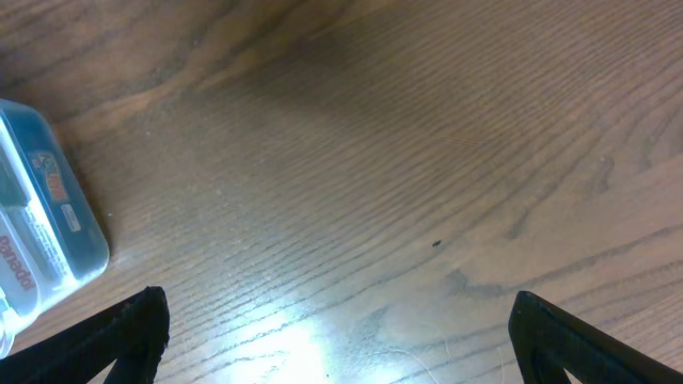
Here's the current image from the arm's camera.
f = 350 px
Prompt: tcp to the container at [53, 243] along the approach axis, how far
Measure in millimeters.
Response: roughly 82 millimeters

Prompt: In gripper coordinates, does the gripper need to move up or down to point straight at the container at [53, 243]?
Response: down

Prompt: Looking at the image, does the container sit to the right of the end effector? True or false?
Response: false

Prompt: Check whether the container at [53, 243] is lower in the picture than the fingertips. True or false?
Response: false

